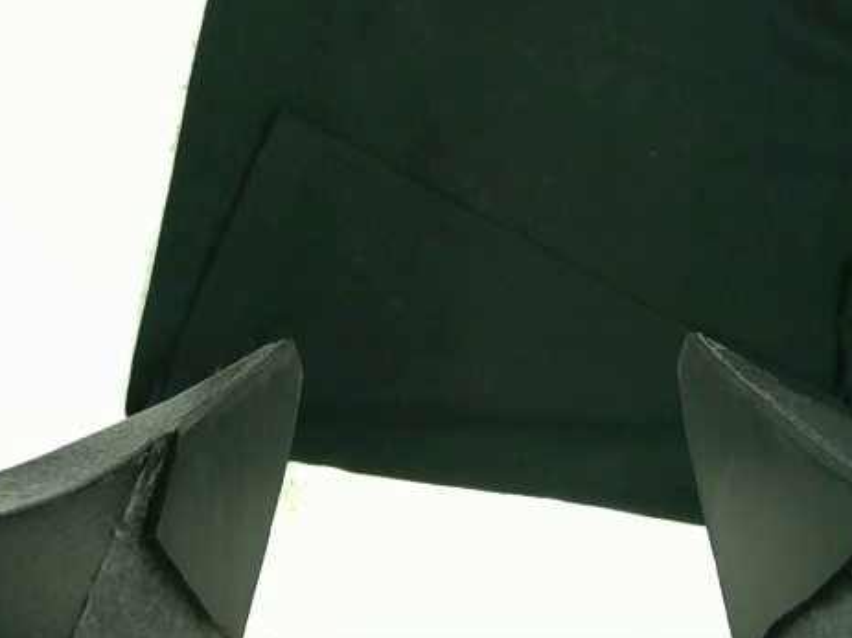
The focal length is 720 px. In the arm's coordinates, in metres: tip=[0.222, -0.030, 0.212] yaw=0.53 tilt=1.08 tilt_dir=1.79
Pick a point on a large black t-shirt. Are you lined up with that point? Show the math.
Large black t-shirt: at (540, 151)
Where the gripper would land if it went straight down: (274, 352)
Error right in the picture ≈ 0.141 m
Error up in the picture ≈ 0.111 m
Picture right, in the arm's axes = (cos(yaw), sin(yaw)) = (cos(0.53), sin(0.53)) = (0.863, 0.506)
Picture up, in the arm's axes = (-sin(yaw), cos(yaw)) = (-0.506, 0.863)
Move = error right × picture right + error up × picture up = 0.141 × (0.863, 0.506) + 0.111 × (-0.506, 0.863) = (0.066, 0.167) m
Target = tip + move = (0.222, -0.030) + (0.066, 0.167) = (0.288, 0.137) m
Length of the move = √(0.066² + 0.167²) = 0.180 m
Lined up (within 0.02 m)? 0.180 ≥ 0.02, so no
